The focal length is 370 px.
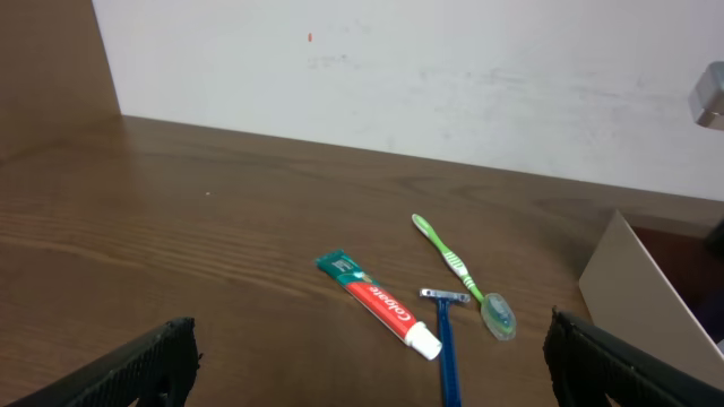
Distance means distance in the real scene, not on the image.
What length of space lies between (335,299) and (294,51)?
0.41 m

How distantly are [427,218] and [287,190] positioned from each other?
187mm

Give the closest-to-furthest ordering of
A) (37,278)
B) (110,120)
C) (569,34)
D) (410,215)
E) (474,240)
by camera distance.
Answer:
(37,278)
(474,240)
(410,215)
(569,34)
(110,120)

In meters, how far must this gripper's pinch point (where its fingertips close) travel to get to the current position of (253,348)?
0.22

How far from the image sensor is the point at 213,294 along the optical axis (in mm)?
323

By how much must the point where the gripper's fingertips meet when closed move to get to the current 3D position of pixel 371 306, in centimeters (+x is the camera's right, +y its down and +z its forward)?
(0.6, 5.3, 21.4)

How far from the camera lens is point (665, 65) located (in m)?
0.50

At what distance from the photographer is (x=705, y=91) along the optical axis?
7.76 inches

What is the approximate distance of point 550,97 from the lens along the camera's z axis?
1.792 feet

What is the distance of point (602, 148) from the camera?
0.57 m

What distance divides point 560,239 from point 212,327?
0.40 metres

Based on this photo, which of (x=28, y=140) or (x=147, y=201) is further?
(x=28, y=140)

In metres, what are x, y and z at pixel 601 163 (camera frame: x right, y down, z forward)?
(0.378, -0.066, 0.585)

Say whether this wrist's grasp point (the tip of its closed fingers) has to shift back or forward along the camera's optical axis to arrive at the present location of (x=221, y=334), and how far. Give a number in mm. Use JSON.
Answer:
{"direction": "forward", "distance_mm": 192}

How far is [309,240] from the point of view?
0.40 metres

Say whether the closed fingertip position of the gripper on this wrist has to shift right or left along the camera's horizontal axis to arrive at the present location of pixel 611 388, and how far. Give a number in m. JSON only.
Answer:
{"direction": "right", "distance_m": 0.045}

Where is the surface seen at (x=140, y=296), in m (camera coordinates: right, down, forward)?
(-0.193, 0.079, 0.312)

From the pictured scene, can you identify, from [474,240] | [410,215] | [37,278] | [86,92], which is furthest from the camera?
[86,92]

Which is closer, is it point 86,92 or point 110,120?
point 86,92

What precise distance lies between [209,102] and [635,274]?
2.099 feet

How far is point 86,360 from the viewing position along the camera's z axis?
25.8 cm

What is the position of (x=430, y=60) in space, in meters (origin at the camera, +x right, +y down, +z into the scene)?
(0.096, -0.214, 0.545)

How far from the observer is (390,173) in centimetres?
56.2

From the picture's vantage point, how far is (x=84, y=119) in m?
0.61

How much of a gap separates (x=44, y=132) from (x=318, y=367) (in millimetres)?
573

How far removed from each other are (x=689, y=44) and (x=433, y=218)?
41.6 cm

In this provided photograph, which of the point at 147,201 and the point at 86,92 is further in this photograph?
the point at 86,92
